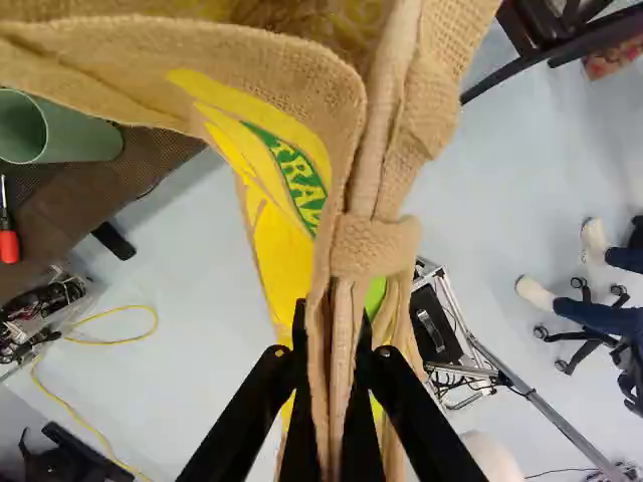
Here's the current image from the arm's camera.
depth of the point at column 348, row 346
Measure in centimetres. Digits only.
12.5

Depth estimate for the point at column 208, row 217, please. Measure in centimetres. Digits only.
109.5

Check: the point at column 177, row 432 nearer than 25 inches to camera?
No

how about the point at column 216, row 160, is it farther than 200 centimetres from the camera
No

